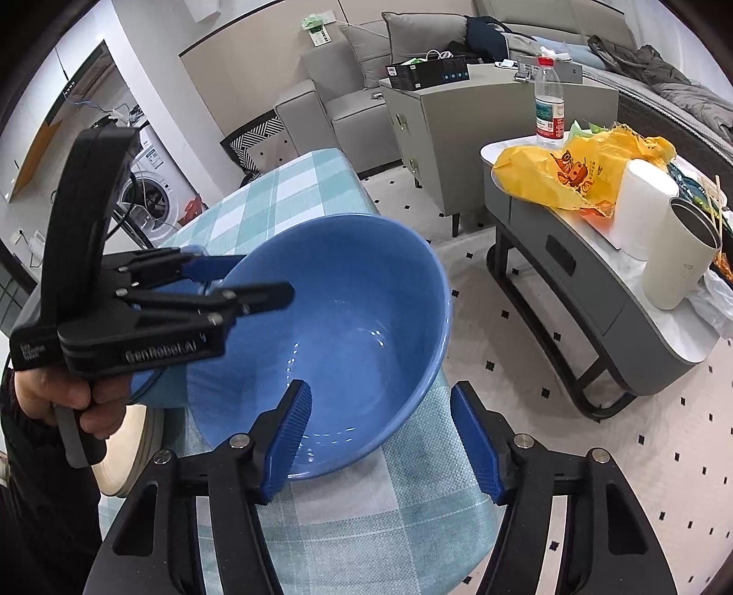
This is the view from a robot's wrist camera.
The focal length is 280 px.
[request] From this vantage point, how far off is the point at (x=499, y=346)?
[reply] 65.4 centimetres
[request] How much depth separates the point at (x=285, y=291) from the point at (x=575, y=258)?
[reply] 19.8 centimetres
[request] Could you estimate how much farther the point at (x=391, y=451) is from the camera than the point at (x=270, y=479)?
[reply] 11.1 centimetres
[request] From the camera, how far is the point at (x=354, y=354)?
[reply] 20.6 centimetres
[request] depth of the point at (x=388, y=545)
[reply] 13.8 centimetres
